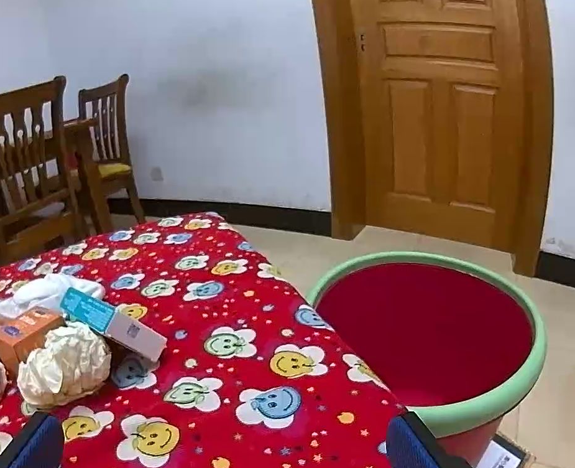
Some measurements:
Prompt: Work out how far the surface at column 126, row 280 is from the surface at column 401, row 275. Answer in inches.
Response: 12.4

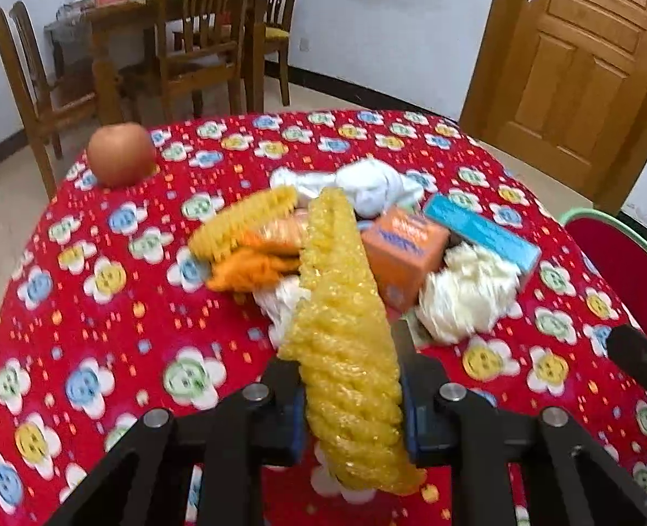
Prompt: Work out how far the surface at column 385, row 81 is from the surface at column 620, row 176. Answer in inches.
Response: 54.0

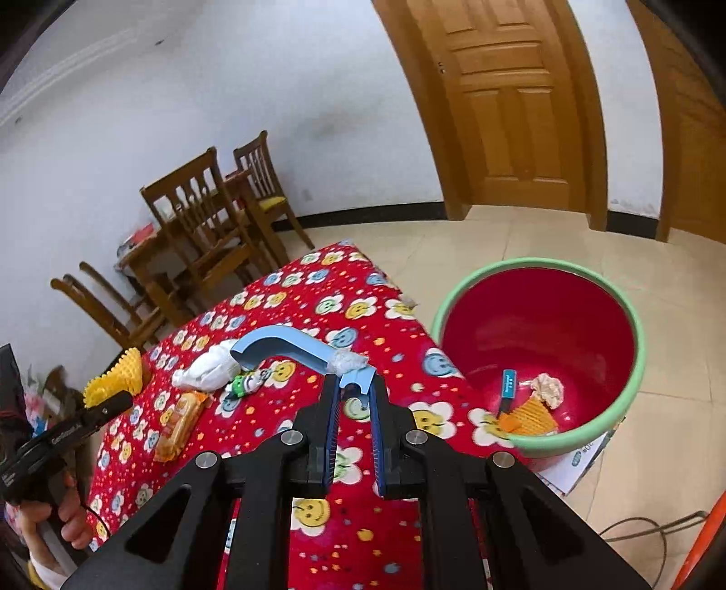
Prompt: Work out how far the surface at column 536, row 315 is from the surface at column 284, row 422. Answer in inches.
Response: 13.9

